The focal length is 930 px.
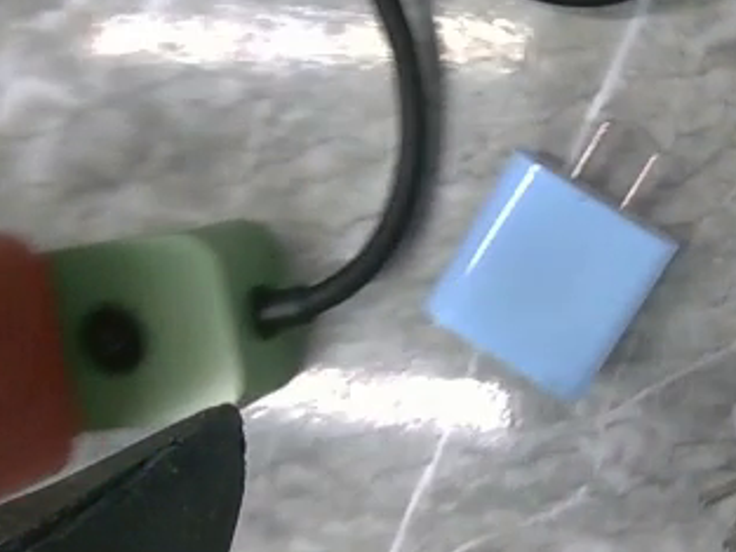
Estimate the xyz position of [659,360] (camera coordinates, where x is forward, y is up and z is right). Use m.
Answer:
(0.217, -0.021, 0.071)

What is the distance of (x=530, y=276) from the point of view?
7.80 inches

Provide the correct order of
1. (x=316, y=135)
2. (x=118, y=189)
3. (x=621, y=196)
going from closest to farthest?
(x=621, y=196) < (x=316, y=135) < (x=118, y=189)

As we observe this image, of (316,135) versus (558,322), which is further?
(316,135)

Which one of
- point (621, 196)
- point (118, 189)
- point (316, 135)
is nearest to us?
point (621, 196)

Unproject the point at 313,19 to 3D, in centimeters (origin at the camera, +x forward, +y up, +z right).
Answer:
(23.4, 6.2, -1.2)

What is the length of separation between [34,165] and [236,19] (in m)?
0.070

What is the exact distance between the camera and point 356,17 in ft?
0.757

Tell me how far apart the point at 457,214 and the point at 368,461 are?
0.070 metres

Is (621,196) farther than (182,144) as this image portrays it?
No

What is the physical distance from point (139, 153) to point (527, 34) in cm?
10.6

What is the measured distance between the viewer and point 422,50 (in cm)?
22.6

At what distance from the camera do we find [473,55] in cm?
22.2

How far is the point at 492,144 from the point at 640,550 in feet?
0.357

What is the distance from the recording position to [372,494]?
0.811 feet

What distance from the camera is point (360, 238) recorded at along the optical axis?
0.782 ft

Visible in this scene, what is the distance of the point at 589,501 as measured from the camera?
0.228 meters

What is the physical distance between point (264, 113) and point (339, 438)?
0.086 meters

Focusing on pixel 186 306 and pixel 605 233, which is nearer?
pixel 605 233

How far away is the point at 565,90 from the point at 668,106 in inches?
0.97

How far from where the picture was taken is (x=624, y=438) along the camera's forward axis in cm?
22.2

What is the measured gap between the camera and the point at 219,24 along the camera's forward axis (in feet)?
0.796

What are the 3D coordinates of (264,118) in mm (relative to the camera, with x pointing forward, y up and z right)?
(242, 39, -25)
